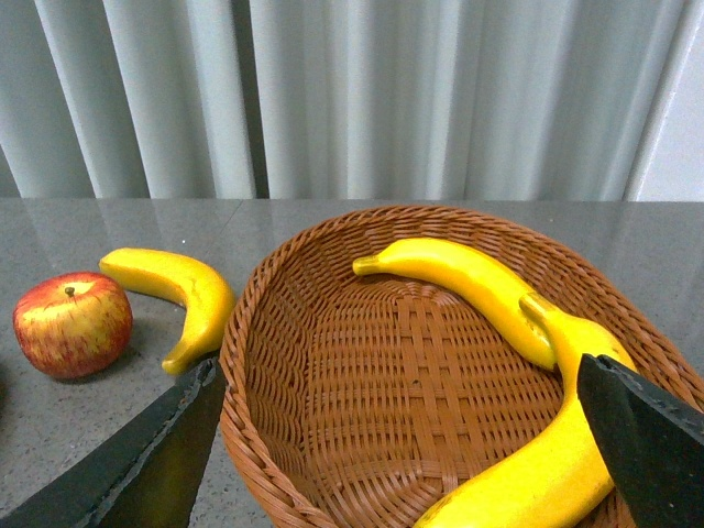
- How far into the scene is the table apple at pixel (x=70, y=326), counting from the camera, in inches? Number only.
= 11.4
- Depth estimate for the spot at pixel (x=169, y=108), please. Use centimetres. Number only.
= 59.6
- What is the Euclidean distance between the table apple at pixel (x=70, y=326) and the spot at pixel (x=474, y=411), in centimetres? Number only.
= 27.1
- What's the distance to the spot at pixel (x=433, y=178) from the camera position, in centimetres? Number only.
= 63.9
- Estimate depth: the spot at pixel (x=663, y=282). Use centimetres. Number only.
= 43.7
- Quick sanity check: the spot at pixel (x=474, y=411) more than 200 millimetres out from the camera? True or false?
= true
